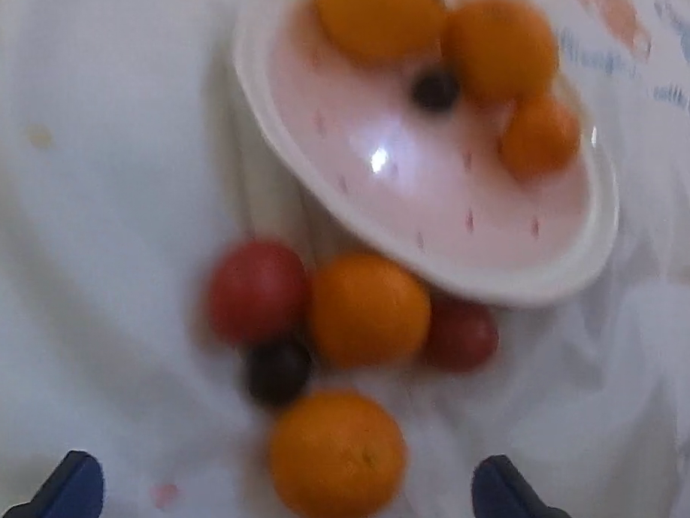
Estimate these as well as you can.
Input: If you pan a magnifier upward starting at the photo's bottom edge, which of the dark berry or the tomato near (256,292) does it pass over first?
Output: the dark berry
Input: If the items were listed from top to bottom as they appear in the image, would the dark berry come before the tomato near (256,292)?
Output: no
